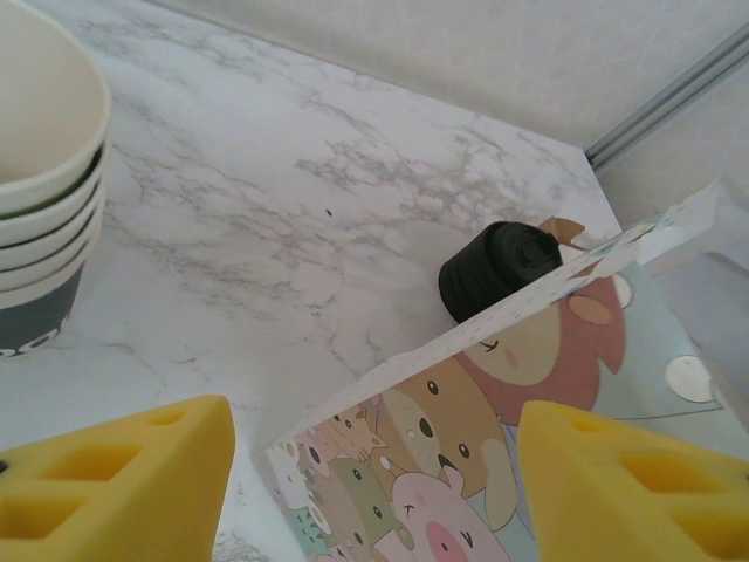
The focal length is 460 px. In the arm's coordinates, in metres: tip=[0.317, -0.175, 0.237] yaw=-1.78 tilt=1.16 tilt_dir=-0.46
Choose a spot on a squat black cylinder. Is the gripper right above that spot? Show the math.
Squat black cylinder: at (510, 254)
Where the gripper would land: (178, 516)
Offset right in the picture ≈ 0.214 m
Offset up in the picture ≈ 0.212 m
Picture right, in the arm's axes = (cos(yaw), sin(yaw)) = (cos(-1.78), sin(-1.78)) = (-0.208, -0.978)
Picture up, in the arm's axes = (-sin(yaw), cos(yaw)) = (0.978, -0.208)
Move = offset right × picture right + offset up × picture up = 0.214 × (-0.208, -0.978) + 0.212 × (0.978, -0.208) = (0.163, -0.253) m
Target = tip + move = (0.317, -0.175) + (0.163, -0.253) = (0.480, -0.428) m
Distance to move = √(0.163² + (-0.253)²) = 0.301 m
Lined up (within 0.02 m)? 0.301 ≥ 0.02, so no
